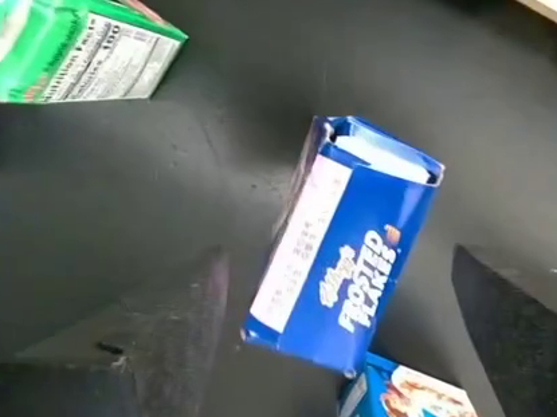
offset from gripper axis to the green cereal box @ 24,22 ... left: 9.1 cm and up: 5.9 cm
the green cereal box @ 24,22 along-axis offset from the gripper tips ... 3.6 cm
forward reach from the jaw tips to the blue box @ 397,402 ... 8.7 cm
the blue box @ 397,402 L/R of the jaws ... right
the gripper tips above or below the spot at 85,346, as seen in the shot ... above
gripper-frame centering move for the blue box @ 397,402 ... right: 3.7 cm and down: 13.4 cm
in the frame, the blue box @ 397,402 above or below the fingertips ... below
